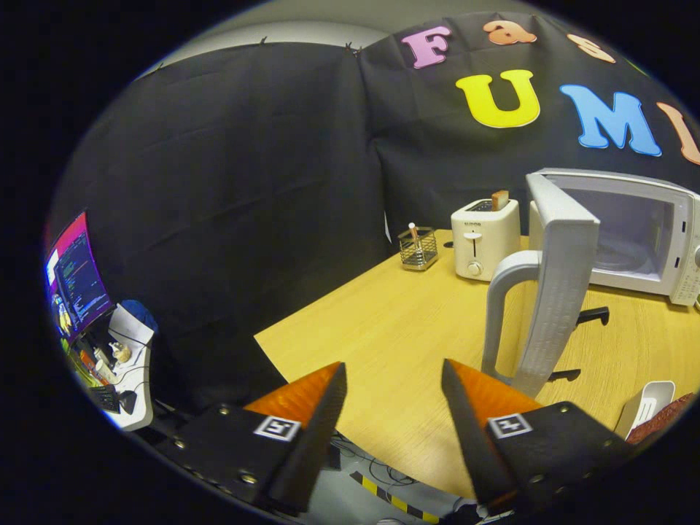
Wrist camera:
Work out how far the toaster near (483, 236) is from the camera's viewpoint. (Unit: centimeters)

40.4 cm

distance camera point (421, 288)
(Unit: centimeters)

50.8 cm

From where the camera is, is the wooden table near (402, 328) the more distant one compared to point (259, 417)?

yes

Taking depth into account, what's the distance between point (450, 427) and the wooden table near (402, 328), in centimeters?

22.4 cm

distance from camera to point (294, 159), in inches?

31.5 in

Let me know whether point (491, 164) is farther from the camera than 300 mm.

yes

